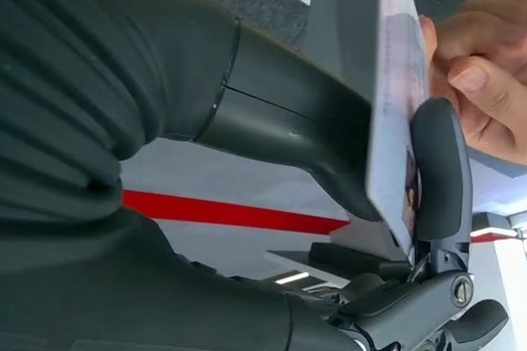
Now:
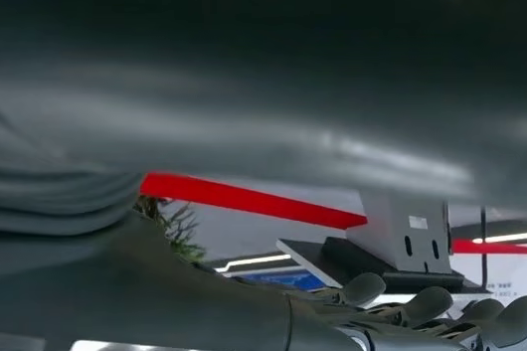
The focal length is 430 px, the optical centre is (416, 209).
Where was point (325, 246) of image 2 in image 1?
[312, 252]
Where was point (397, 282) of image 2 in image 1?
[391, 273]
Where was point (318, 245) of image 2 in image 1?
[305, 252]
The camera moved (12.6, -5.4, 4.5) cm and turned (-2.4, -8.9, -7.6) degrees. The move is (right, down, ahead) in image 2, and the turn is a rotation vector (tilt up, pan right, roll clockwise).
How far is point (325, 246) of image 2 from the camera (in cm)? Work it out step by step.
Same point in image 1: (312, 252)
Lens distortion: small
Corrected for the turn = (312, 252) rotated by (2.4, 8.9, 7.6) degrees = (377, 224)
Shift in x = 377 - 325 = 52 px
Pixels from centre = 377 - 416 = -39 px
Depth = (focal length * move right - pixels from centre * move ahead) / shift = (430 * 12.6 - (-39) * 4.5) / 52 = (5418 - (-175.5)) / 52 = 5593.5 / 52 = 107.6 cm
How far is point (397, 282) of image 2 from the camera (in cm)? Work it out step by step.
Same point in image 1: (391, 273)
Lens distortion: small
Corrected for the turn = (391, 273) rotated by (2.4, 8.9, 7.6) degrees = (451, 255)
Shift in x = 451 - 397 = 54 px
Pixels from centre = 451 - 416 = 35 px
Depth = (focal length * move right - pixels from centre * move ahead) / shift = (430 * 12.6 - 35 * 4.5) / 54 = (5418 - 157.5) / 54 = 5260.5 / 54 = 97.4 cm
